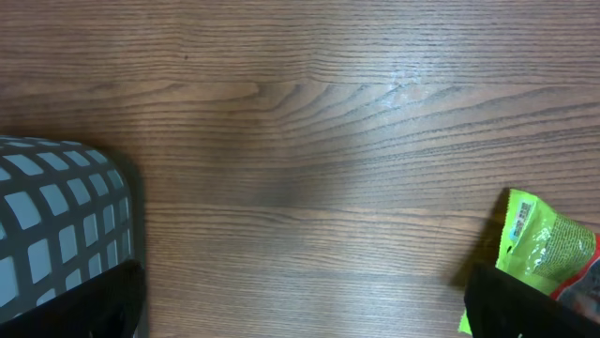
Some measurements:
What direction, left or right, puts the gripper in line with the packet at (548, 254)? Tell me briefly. Right, as far as I can tell.
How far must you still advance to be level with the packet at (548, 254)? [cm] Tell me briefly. Around 14.1 cm to go.
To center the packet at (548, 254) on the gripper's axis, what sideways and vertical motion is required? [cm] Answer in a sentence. Move 22.5 cm to the right and 11.7 cm down.
